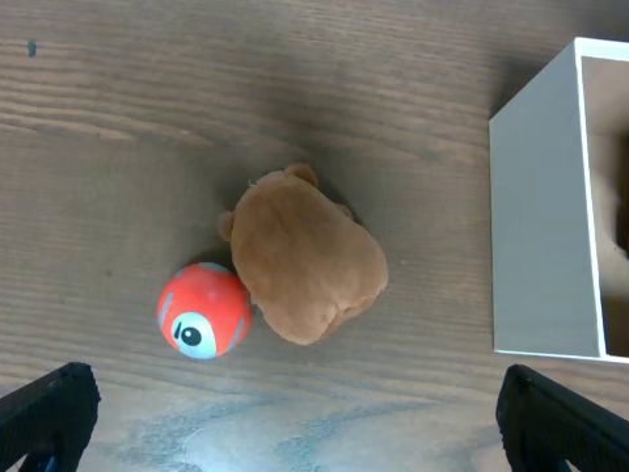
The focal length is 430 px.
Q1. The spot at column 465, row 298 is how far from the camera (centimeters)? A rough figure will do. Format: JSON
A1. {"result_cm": 32}

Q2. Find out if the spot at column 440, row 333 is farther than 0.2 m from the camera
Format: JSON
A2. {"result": true}

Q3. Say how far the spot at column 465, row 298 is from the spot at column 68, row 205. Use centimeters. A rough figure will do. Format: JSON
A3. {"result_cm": 30}

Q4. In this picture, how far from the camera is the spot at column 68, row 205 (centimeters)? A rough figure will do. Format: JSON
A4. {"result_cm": 30}

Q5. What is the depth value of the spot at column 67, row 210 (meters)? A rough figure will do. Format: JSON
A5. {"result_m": 0.30}

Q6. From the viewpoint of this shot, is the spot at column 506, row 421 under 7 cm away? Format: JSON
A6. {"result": false}

